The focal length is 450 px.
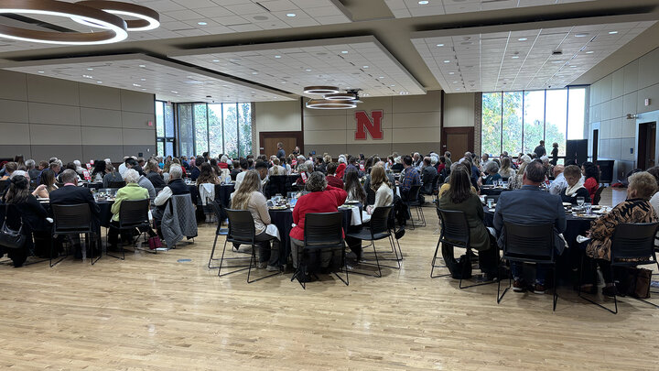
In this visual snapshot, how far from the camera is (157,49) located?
1229cm

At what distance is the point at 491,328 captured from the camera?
4008 millimetres

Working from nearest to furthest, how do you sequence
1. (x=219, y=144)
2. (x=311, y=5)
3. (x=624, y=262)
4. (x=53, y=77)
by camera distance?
1. (x=624, y=262)
2. (x=311, y=5)
3. (x=53, y=77)
4. (x=219, y=144)

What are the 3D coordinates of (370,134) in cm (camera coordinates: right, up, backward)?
(211, 266, -2311)

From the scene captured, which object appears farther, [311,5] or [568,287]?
[311,5]

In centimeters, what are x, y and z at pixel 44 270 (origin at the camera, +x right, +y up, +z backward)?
(-392, -117, -613)

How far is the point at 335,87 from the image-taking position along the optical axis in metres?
17.1

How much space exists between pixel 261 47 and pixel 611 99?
13336 millimetres

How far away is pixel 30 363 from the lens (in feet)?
11.4

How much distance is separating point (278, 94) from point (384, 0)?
1293 cm

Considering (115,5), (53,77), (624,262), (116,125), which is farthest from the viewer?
(116,125)

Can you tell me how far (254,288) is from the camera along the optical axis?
526 centimetres

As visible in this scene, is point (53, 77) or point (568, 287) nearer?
point (568, 287)

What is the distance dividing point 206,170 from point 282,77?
7.17 metres

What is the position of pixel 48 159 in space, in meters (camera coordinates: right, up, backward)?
(-10.19, 0.93, -16.14)

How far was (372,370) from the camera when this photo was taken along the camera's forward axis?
10.8 feet

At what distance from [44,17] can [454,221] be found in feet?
27.2

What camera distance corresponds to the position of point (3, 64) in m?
13.6

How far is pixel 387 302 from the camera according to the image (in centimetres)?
472

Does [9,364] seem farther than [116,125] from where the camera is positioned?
No

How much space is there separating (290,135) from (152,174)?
16012 millimetres

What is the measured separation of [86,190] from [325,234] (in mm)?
3567

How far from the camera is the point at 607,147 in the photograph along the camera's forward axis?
17.0 m
